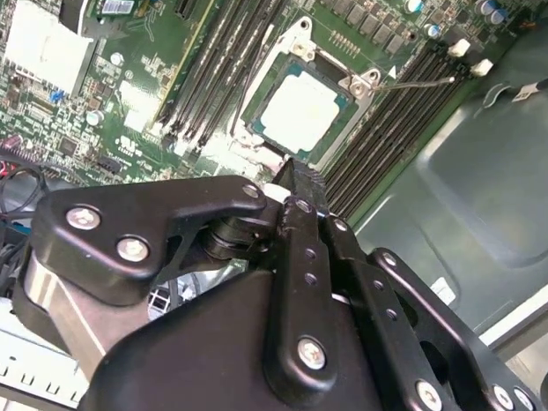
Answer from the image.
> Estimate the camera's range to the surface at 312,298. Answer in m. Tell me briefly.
Depth: 0.079 m.
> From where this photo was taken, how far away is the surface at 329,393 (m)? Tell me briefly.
Roughly 0.066 m from the viewpoint.
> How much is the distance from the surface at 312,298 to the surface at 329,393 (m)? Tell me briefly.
Roughly 0.020 m in a straight line.
